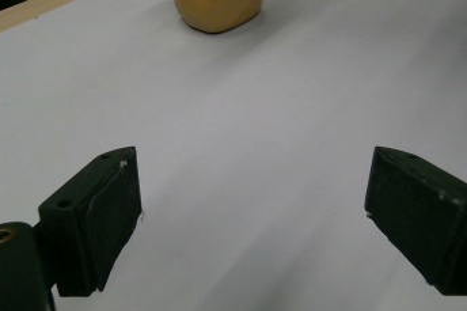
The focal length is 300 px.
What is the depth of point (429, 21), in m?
0.276
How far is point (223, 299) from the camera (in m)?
0.135
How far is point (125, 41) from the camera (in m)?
0.267
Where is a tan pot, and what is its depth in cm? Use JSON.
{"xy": [212, 16], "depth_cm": 25.3}
